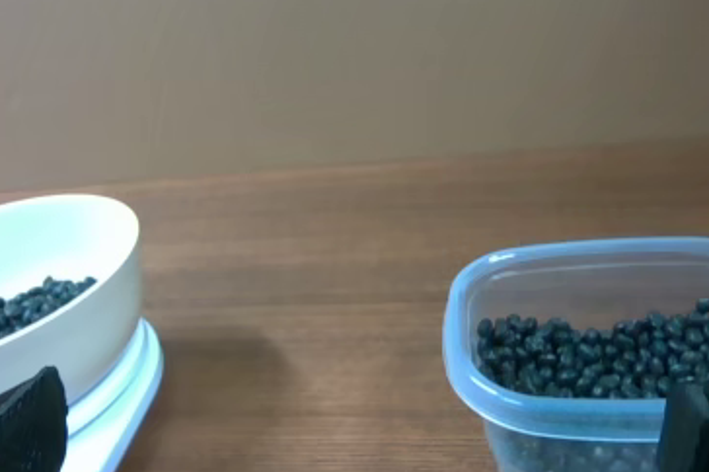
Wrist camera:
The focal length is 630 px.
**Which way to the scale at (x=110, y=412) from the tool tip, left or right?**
left

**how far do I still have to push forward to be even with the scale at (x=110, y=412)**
around 7.1 inches

